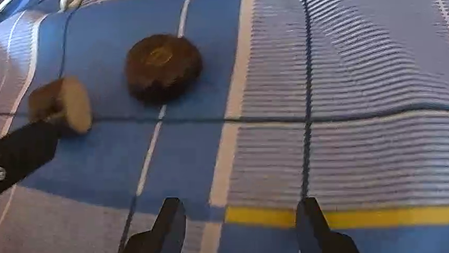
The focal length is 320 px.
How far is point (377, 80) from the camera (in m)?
0.146
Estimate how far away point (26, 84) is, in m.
0.211
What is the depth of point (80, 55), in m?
0.201
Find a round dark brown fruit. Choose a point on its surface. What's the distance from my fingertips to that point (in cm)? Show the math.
Where the fingertips would meet: at (241, 208), depth ~ 12.9 cm
Round dark brown fruit: at (163, 64), depth ~ 16.1 cm
Forward = object depth - fingertip depth = 16.1 - 12.9 = 3.2 cm
Right of the fingertips ~ -4.0 cm
Down from the fingertips ~ -6.5 cm
Straight-line distance = sqrt(forward**2 + right**2 + down**2) = sqrt(3.2**2 + (-4.0)**2 + (-6.5)**2) = 8.3 cm
